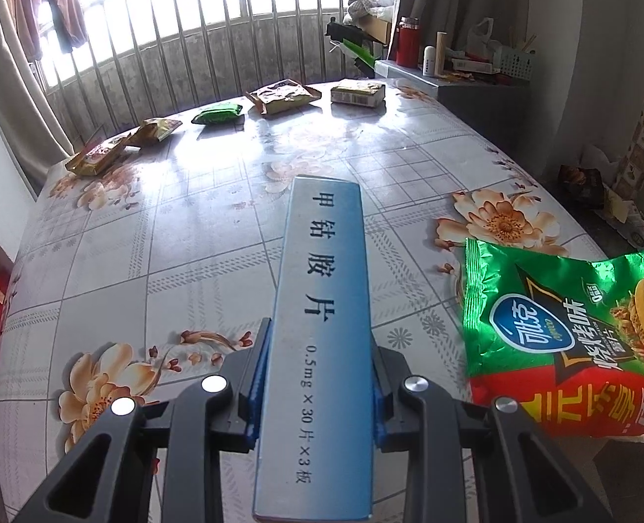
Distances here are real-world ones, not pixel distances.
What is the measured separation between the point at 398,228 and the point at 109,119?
2.191 meters

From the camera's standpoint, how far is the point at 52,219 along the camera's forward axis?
11.26 inches

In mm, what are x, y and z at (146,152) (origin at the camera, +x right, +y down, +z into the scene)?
(-259, -162, 375)

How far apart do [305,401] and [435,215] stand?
0.215 meters

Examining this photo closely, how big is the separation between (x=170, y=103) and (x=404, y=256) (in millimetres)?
2069

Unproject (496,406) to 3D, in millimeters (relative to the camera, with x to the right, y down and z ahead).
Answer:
(49, 41, 67)

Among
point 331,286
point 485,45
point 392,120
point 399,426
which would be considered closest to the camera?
point 399,426

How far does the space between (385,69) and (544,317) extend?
3.430ft

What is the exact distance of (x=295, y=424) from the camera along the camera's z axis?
0.240ft

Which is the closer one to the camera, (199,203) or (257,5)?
(199,203)

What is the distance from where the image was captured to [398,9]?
77.5 cm

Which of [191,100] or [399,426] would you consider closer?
[399,426]

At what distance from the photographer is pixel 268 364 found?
0.085m

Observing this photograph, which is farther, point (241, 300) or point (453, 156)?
point (453, 156)

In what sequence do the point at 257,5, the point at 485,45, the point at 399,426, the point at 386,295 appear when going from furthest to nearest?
the point at 257,5 → the point at 485,45 → the point at 386,295 → the point at 399,426

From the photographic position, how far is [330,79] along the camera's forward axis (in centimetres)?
188.0

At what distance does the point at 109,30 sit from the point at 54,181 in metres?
1.698

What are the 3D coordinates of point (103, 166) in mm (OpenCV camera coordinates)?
(-326, -141, 354)

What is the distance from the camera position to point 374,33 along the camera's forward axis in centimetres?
117.8

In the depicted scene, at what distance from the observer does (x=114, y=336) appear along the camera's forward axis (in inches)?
7.13

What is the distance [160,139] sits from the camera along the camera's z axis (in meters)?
0.366

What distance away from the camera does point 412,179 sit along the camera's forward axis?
0.286m

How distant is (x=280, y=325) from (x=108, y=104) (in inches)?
87.75
